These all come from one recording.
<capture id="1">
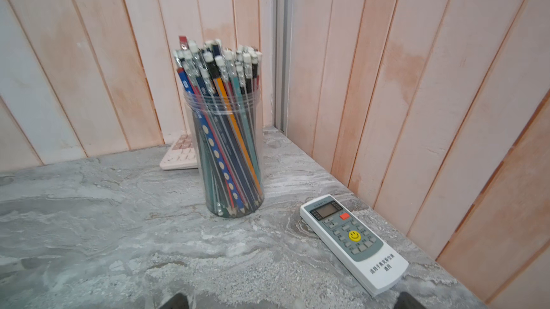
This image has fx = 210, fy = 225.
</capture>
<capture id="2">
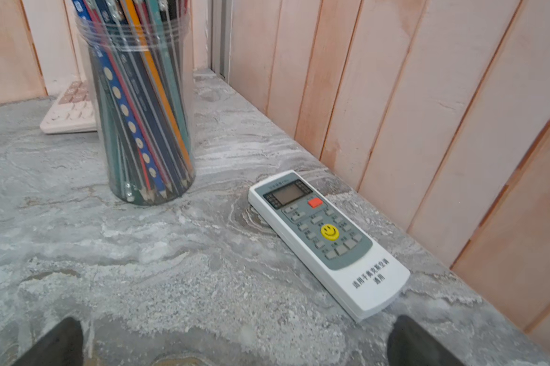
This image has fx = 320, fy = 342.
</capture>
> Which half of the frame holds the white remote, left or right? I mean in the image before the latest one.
right
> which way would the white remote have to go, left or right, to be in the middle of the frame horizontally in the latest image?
left
